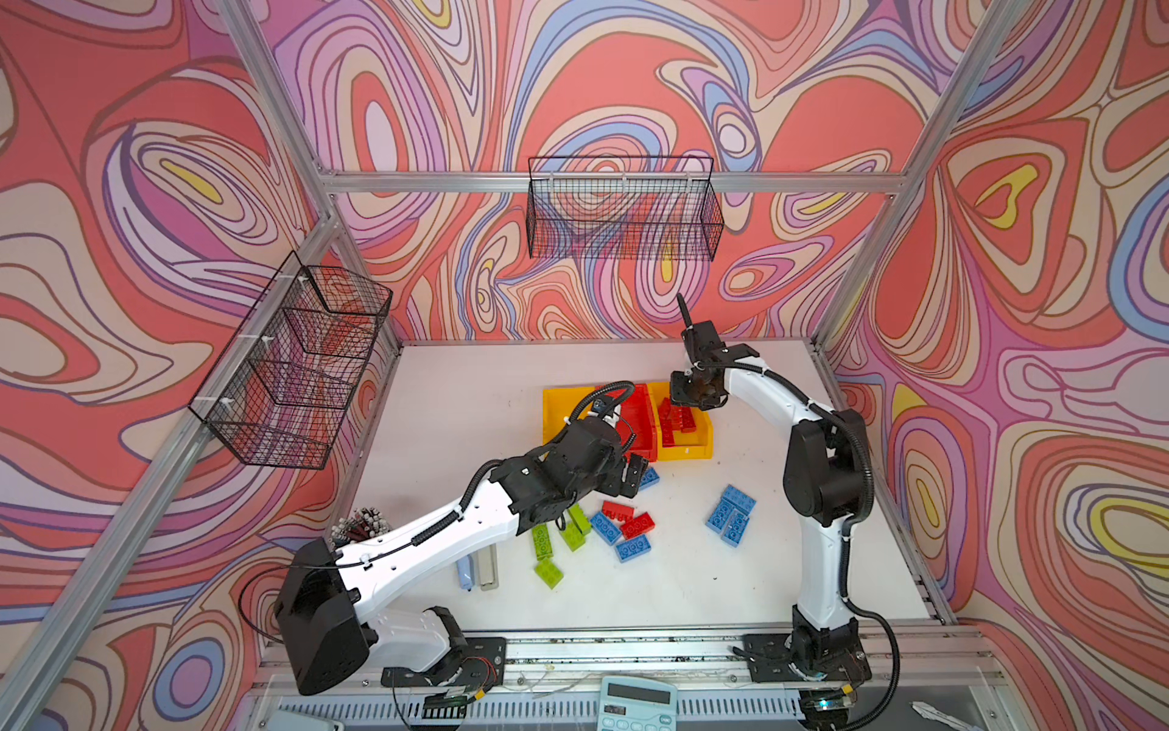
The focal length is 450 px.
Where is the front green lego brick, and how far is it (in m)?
(552, 575), 0.832 m
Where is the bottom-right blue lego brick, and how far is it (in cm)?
(734, 530), 88.3 cm
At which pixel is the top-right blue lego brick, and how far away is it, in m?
(734, 498), 0.926 m
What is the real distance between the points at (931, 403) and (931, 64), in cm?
61.7
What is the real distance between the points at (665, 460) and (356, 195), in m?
0.88
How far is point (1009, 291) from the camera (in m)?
0.71
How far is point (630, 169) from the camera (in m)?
0.95
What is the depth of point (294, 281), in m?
0.81
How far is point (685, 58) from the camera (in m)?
0.80
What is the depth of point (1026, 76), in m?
0.70
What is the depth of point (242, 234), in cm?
73.3
